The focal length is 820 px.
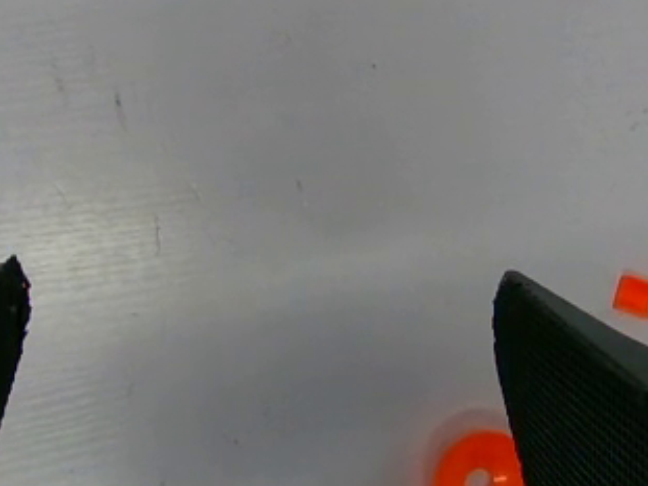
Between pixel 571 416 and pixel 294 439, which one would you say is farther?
pixel 294 439

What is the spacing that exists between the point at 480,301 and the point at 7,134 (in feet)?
0.715

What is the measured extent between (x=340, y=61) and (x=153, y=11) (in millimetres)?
86

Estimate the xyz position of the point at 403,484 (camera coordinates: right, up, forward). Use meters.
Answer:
(0.033, -0.103, 0.358)

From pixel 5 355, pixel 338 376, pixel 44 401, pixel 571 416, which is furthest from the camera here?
pixel 338 376

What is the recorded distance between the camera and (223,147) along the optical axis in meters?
0.353

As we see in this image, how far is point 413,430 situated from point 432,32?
17.8 cm

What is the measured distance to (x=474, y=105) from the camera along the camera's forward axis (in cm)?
37.4

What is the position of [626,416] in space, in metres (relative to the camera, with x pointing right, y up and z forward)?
(0.033, -0.019, 0.092)

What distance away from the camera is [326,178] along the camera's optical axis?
0.360 metres

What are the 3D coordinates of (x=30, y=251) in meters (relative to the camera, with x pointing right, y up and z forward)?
(-0.123, -0.003, 0.336)

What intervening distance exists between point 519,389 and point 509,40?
27.8cm

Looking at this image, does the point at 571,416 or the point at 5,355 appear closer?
the point at 571,416

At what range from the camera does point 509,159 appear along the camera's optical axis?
376 mm

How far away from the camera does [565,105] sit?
0.382 m

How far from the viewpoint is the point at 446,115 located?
37.2 cm

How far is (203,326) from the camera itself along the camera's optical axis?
34.7 centimetres

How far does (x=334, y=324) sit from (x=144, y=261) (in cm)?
8.6

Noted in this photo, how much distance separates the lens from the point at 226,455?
346 mm

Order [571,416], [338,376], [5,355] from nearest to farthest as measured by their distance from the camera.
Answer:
[571,416]
[5,355]
[338,376]

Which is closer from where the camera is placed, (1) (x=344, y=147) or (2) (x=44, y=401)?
(2) (x=44, y=401)

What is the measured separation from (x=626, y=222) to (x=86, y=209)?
244 mm

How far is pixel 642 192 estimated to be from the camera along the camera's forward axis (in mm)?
386
